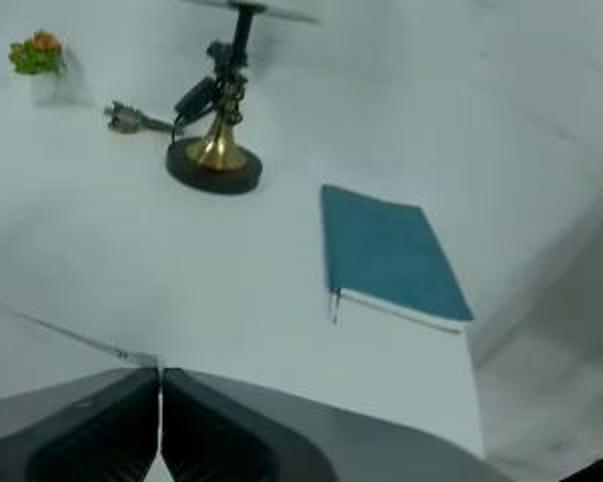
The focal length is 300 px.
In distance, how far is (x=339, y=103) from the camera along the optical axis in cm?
43.1

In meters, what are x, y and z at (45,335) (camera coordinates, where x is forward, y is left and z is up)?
(0.148, 0.161, -0.069)

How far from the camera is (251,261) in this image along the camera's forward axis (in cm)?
29.1

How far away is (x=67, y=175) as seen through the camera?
280mm

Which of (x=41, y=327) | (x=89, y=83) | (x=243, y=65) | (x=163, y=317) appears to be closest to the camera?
(x=41, y=327)

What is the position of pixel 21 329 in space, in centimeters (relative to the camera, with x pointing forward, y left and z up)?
(14.0, 17.8, -6.7)

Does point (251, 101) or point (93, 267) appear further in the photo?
point (251, 101)

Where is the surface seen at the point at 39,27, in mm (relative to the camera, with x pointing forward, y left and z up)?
(360, 474, 444)

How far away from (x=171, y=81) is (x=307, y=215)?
31.2 cm

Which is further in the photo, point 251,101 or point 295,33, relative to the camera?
point 251,101

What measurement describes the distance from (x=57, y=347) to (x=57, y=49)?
21.73 inches

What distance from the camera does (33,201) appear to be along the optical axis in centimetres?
22.6

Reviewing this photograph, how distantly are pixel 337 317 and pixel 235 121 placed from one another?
9.96 inches

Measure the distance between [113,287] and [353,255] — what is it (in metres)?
0.241

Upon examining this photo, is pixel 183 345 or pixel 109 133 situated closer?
pixel 183 345

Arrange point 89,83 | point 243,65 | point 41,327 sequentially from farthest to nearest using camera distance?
point 89,83 > point 243,65 > point 41,327

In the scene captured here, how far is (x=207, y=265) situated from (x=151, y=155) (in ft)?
0.742

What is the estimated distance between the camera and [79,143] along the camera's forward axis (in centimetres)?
34.2

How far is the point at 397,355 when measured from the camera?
0.271 m

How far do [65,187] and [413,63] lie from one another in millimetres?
471

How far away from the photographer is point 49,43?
0.343 meters

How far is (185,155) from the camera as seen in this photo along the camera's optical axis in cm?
36.5

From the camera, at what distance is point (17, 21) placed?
1.131 ft
